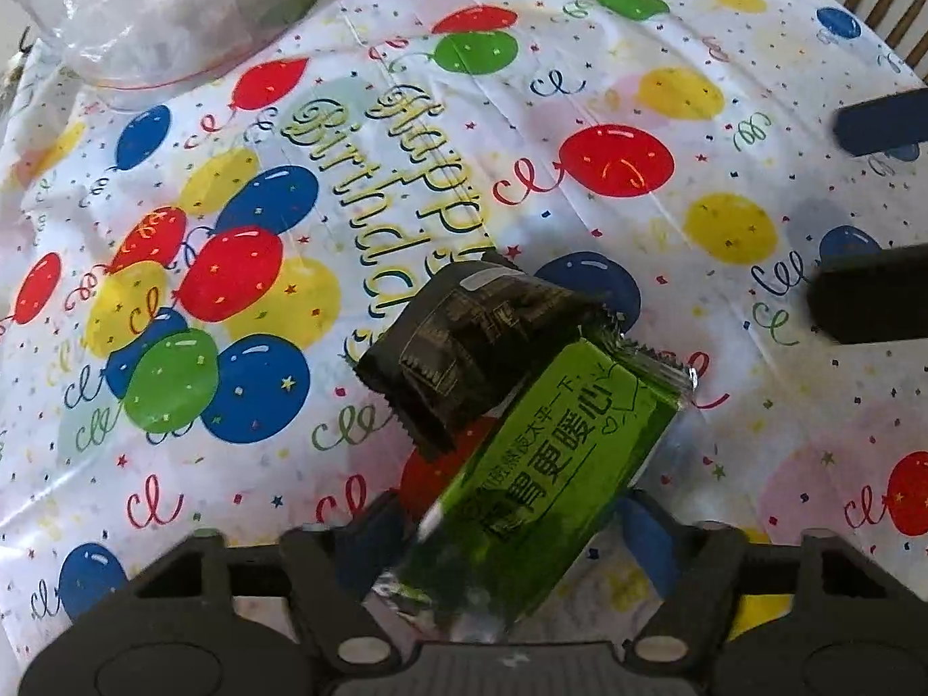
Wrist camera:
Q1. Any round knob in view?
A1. Nope.

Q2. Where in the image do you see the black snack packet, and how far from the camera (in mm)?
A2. 461,344, 139 mm

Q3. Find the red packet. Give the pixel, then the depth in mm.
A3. Can't see any red packet.

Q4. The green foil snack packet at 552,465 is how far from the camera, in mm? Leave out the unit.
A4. 145

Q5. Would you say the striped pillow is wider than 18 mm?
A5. Not visible.

